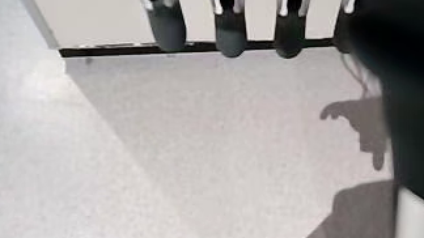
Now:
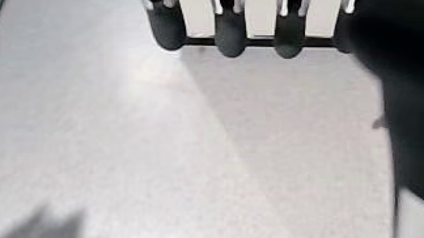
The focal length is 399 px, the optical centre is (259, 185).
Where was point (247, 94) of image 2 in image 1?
[141, 103]
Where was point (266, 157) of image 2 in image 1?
[166, 164]
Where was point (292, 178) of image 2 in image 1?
[194, 182]
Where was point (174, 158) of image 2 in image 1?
[68, 176]
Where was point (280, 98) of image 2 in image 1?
[175, 104]
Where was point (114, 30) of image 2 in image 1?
out of view
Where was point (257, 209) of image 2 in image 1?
[161, 218]
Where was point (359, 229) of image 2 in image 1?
[263, 224]
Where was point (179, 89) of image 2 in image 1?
[66, 103]
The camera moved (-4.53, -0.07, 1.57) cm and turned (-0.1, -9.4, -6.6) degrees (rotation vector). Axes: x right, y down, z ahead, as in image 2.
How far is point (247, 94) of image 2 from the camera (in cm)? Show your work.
In image 1: (141, 103)
Lens distortion: small
With the camera's turn undone = (141, 103) rotated by (0.1, 9.4, 6.6) degrees = (219, 96)
Shift in x = 219 - 247 = -28 px
Pixels from centre = 219 - 259 = -40 px
Depth = (focal length * move right - pixels from centre * move ahead) / shift = (399 * (-4.53) - (-40) * 1.57) / (-28) = (-1807.47 - (-62.8)) / (-28) = -1744.67 / (-28) = 62.3 cm
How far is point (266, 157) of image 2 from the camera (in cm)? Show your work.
In image 1: (166, 164)
Lens distortion: small
With the camera's turn undone = (166, 164) rotated by (0.1, 9.4, 6.6) degrees = (236, 157)
Shift in x = 236 - 266 = -30 px
Pixels from centre = 236 - 259 = -23 px
Depth = (focal length * move right - pixels from centre * move ahead) / shift = (399 * (-4.53) - (-23) * 1.57) / (-30) = (-1807.47 - (-36.11)) / (-30) = -1771.36 / (-30) = 59.0 cm
